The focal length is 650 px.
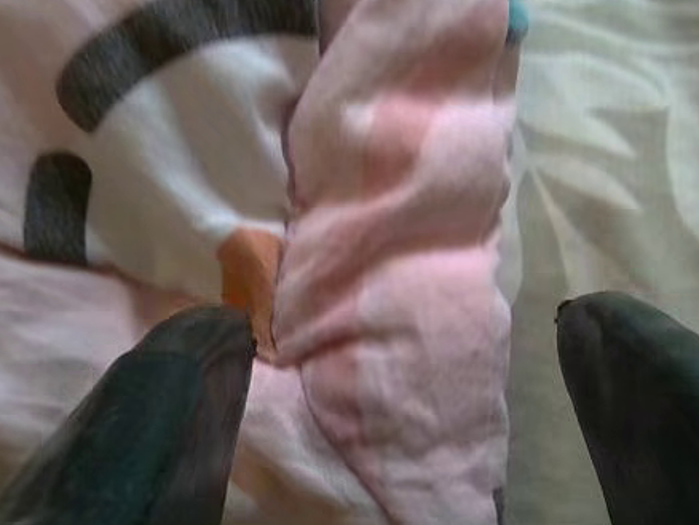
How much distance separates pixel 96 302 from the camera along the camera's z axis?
129mm

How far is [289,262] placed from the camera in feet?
0.410

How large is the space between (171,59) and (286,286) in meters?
0.047

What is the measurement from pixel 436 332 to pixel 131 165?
66 mm

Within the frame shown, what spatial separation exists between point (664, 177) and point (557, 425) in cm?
6.1

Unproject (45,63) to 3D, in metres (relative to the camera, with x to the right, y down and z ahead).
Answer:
(-0.055, -0.036, 0.120)

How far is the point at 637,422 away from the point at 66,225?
0.108m

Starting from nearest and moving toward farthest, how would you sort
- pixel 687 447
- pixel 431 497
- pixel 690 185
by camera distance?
1. pixel 687 447
2. pixel 431 497
3. pixel 690 185

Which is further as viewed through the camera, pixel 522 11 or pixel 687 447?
pixel 522 11

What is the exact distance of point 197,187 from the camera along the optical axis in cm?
12.5

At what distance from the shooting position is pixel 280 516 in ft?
0.407

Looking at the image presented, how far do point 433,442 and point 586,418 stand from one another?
0.030 meters

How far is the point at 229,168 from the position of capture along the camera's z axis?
124 millimetres

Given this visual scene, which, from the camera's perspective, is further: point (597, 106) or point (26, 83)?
point (597, 106)

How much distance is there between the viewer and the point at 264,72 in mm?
123

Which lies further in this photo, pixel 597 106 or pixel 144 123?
pixel 597 106

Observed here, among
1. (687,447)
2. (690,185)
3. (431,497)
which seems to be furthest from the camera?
(690,185)

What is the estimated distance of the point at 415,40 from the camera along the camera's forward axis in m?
0.122

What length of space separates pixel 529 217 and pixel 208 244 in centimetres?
7.0

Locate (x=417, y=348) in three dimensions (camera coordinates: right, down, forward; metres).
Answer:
(0.013, 0.016, 0.121)

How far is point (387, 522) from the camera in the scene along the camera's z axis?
120 millimetres

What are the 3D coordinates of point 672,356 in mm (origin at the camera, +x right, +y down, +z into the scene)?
(37, 11, 71)

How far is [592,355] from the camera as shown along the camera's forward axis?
94 millimetres
